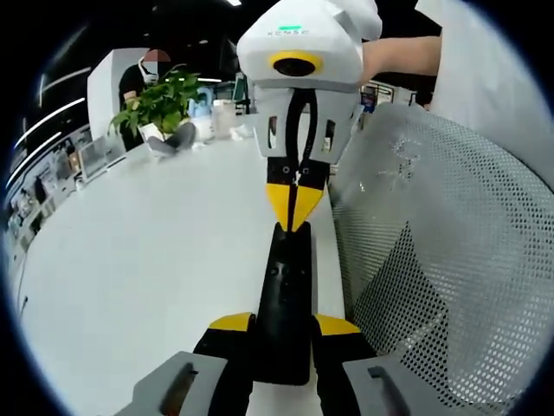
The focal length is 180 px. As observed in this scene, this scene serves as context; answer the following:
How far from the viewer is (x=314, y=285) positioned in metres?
0.150

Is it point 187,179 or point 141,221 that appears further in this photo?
point 187,179

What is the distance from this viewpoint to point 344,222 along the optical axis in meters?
0.234

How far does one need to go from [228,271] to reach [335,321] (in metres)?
0.106

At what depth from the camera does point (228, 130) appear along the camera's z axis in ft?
1.749

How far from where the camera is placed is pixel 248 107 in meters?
1.525

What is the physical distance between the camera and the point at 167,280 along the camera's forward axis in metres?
0.146

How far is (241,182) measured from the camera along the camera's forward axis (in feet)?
0.974

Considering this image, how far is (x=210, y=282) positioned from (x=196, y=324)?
0.043 m

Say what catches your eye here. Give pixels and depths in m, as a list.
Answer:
- black remote [285, 294]: 0.132 m

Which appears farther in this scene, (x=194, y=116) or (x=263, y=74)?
(x=194, y=116)

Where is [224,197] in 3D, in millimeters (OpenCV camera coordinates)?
(-93, -40, 261)

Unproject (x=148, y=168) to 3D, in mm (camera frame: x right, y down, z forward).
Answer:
(-407, -163, 407)

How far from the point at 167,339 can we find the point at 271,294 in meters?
0.097

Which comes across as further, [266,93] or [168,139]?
[168,139]

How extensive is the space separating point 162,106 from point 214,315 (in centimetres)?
64.1

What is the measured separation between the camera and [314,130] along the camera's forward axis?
0.132 meters

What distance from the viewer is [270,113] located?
0.129 m
